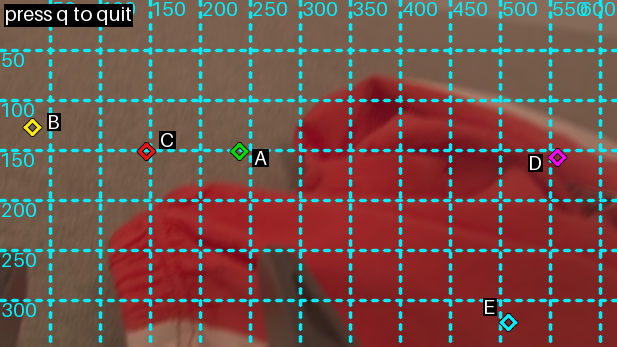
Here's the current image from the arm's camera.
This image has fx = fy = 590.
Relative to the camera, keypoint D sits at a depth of 23 cm.
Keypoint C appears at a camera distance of 24 cm.
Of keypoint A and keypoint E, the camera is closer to keypoint E.
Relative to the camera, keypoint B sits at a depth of 23 cm.
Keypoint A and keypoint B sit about 9 cm from each other.
